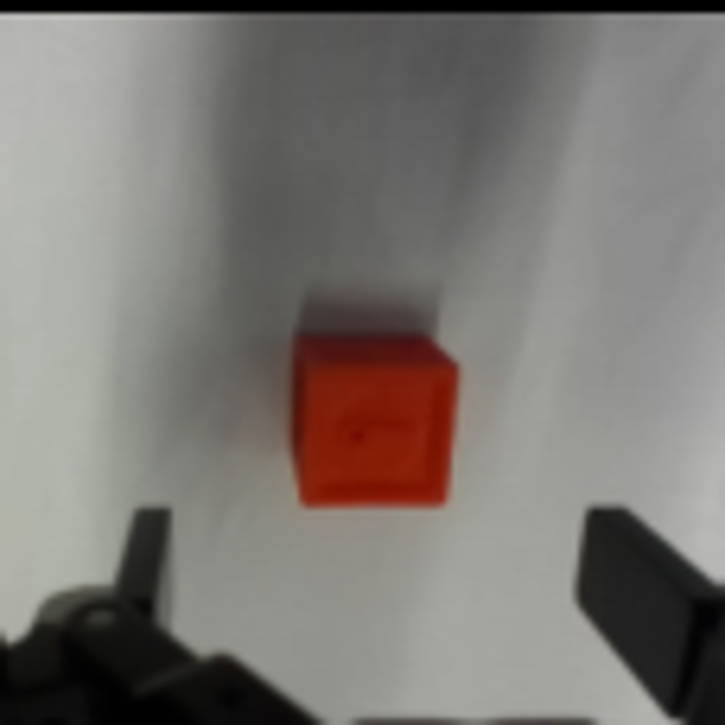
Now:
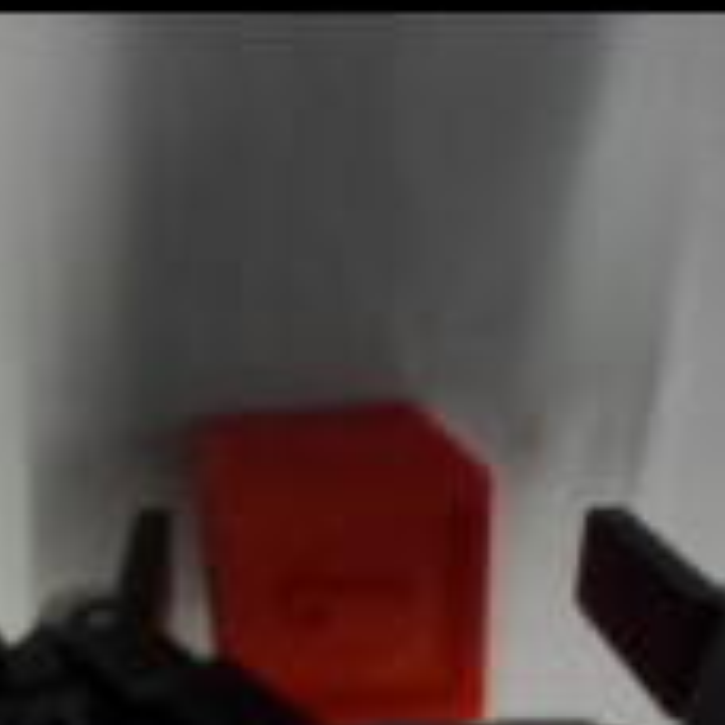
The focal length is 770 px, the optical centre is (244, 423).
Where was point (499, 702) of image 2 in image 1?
[464, 530]
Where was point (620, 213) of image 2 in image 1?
[555, 231]
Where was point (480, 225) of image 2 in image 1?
[472, 233]
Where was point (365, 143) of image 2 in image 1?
[409, 181]
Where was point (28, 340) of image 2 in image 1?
[205, 281]
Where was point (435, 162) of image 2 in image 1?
[448, 195]
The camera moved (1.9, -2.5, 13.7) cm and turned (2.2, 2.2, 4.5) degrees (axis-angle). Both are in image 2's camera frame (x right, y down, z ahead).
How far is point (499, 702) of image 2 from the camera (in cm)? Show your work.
Match in image 1: (464, 530)
Lens distortion: small
With the camera's turn undone = (464, 530) rotated by (-2.2, -2.2, -4.5) degrees = (442, 543)
Disparity in y = 543 - 702 = -159 px
Pixels from centre = 543 - 423 = 120 px
Depth = (focal length * move down - pixels from centre * move ahead) / disparity = (770 * (-2.5) - 120 * 13.7) / (-159) = (-1925 - 1644) / (-159) = -3569 / (-159) = 22.4 cm
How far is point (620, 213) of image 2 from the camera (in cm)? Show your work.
Match in image 1: (555, 231)
Lens distortion: small
With the camera's turn undone = (555, 231) rotated by (-2.2, -2.2, -4.5) degrees = (504, 243)
Disparity in x = 504 - 620 = -116 px
Pixels from centre = 504 - 244 = 260 px
Depth = (focal length * move right - pixels from centre * move ahead) / disparity = (770 * 1.9 - 260 * 13.7) / (-116) = (1463 - 3562) / (-116) = -2099 / (-116) = 18.1 cm
